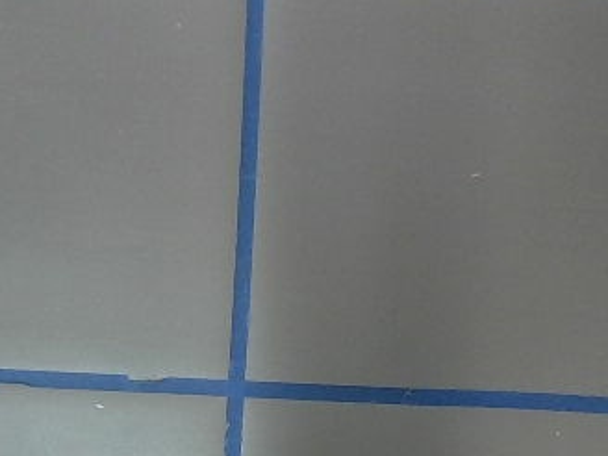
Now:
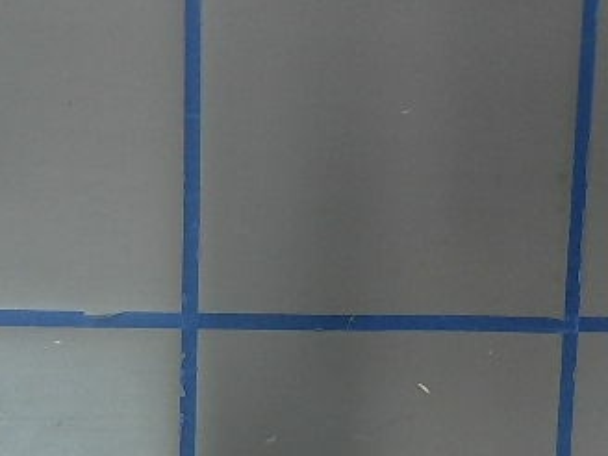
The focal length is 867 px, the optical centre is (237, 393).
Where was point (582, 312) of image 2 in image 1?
out of view
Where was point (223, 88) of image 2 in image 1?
[280, 149]
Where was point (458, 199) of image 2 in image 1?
[528, 269]
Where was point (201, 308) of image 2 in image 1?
[248, 376]
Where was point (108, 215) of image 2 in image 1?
[156, 278]
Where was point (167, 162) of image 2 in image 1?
[219, 224]
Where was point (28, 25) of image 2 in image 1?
[83, 83]
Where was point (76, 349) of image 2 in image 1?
[119, 414]
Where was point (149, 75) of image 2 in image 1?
[203, 135]
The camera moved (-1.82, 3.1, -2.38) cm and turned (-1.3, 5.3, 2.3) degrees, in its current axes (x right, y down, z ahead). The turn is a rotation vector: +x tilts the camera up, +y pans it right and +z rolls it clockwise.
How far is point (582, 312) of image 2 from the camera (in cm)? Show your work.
Match in image 1: out of view, so can't triangulate
Depth ≈ 54.5 cm
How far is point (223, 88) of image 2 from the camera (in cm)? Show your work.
Match in image 1: (280, 149)
Lens distortion: small
With the camera's turn undone = (280, 149) rotated by (1.3, -5.3, -2.3) degrees = (189, 128)
Parallax in y = 128 - 88 = 40 px
Pixels from centre = 128 - 393 = -265 px
Depth = (focal length * move down - pixels from centre * move ahead) / parallax = (867 * 3.1 - (-265) * (-2.38)) / 40 = (2687.7 - 630.7) / 40 = 2057 / 40 = 51.4 cm
